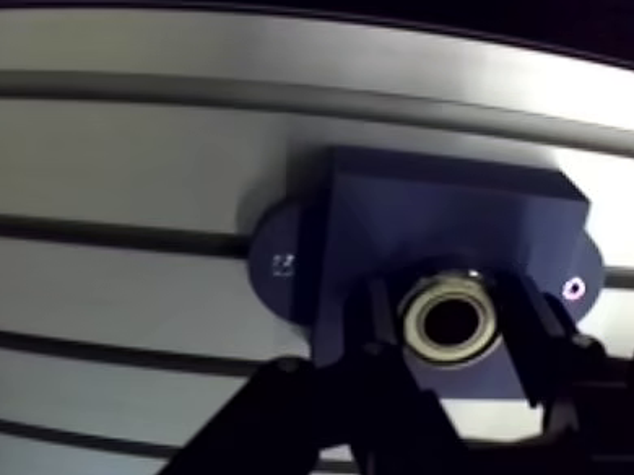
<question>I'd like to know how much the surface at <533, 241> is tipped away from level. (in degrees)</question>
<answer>4°.</answer>
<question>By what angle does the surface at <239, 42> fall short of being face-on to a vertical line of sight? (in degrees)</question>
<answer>0°.</answer>
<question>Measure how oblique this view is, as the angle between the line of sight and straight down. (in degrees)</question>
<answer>27°.</answer>
